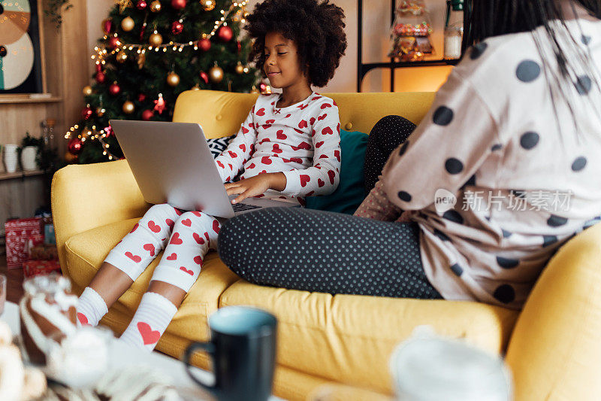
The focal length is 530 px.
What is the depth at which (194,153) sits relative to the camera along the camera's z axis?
46.3 inches

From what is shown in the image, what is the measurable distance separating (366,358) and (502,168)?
40cm

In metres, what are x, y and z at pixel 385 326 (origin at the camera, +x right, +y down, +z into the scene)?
(0.15, 0.22, 0.92)

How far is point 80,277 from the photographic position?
4.60 feet

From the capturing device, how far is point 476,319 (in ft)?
2.92

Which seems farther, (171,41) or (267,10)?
(171,41)

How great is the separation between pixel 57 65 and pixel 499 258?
2808mm

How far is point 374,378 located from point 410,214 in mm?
321

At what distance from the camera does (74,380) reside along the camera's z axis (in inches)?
21.9

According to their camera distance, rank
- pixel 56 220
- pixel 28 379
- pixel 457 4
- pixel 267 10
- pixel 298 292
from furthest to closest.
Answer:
pixel 457 4 → pixel 267 10 → pixel 56 220 → pixel 298 292 → pixel 28 379

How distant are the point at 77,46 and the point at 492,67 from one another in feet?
9.03

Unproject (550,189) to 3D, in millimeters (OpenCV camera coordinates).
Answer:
(396, -17, 836)

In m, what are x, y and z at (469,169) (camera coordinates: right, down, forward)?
(0.27, -0.05, 0.84)

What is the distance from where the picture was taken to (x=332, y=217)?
3.33ft

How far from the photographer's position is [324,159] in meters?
1.55

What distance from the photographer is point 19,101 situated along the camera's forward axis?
2.86 metres

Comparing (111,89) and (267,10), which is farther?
(111,89)

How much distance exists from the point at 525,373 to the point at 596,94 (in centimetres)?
44

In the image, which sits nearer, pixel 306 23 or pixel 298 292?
pixel 298 292

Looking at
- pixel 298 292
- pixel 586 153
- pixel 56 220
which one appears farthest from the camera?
pixel 56 220

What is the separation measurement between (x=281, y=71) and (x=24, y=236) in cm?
162

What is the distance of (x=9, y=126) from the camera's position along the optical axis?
9.55 feet

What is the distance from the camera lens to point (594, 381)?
2.55 ft
